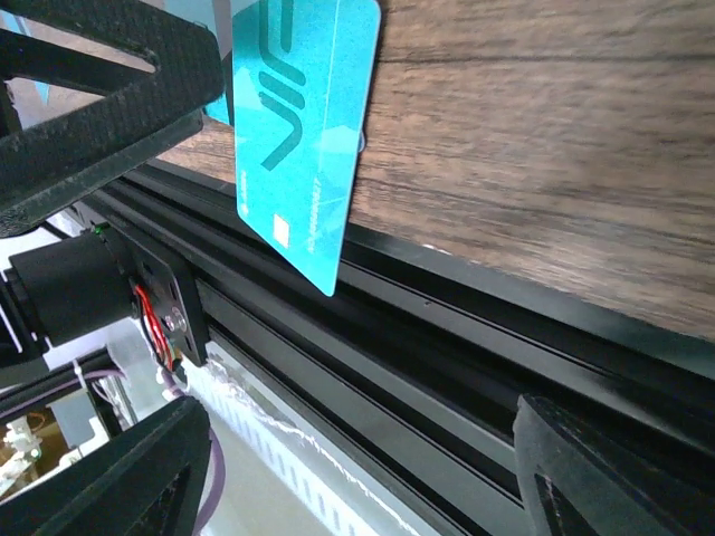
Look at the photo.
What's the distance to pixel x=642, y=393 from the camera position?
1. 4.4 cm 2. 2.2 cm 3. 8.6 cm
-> 3
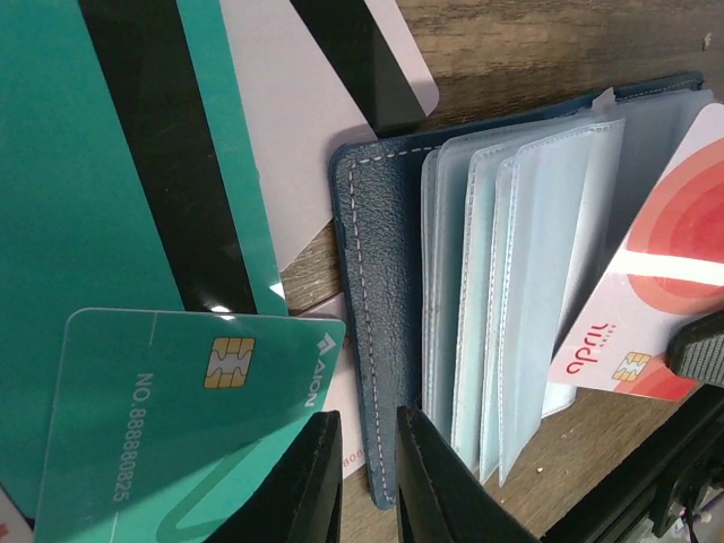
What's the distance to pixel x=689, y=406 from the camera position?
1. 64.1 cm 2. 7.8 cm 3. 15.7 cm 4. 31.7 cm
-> 4
